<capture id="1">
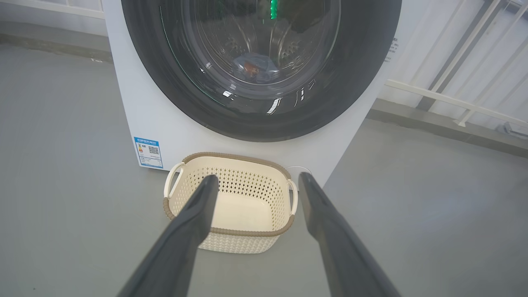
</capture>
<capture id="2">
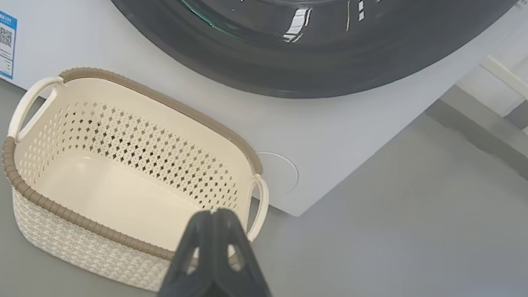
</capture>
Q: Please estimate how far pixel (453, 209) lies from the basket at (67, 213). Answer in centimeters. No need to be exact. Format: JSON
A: {"answer_cm": 97}
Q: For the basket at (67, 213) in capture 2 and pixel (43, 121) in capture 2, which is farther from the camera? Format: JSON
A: {"answer": "pixel (43, 121) in capture 2"}
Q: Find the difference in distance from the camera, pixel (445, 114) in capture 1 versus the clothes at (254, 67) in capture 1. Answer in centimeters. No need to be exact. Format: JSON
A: {"answer_cm": 82}
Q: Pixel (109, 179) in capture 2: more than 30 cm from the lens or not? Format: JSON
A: {"answer": true}
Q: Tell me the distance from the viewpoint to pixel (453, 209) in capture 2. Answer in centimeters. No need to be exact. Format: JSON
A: {"answer_cm": 103}
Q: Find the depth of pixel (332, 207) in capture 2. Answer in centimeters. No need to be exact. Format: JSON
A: {"answer_cm": 75}
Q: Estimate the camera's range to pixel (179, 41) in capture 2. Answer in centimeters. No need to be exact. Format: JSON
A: {"answer_cm": 40}
